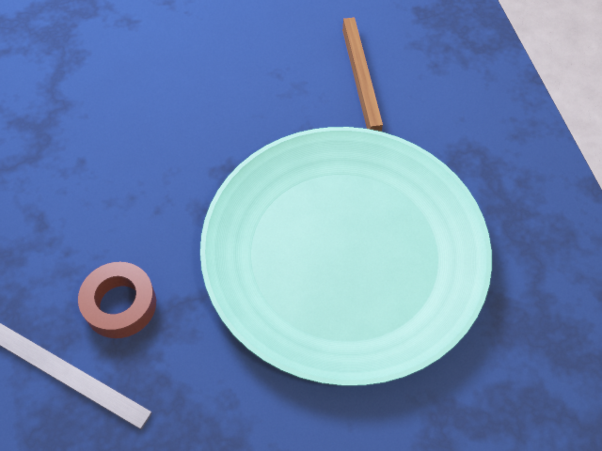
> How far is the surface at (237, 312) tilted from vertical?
Approximately 64 degrees
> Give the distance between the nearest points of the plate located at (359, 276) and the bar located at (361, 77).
Approximately 0.010 metres
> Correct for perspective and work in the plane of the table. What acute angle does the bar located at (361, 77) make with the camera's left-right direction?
Approximately 81 degrees
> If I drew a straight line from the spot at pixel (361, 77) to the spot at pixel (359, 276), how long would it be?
Approximately 0.198 metres
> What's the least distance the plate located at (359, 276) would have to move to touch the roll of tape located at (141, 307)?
Approximately 0.040 metres
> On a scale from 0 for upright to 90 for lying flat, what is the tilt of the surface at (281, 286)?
Approximately 90 degrees
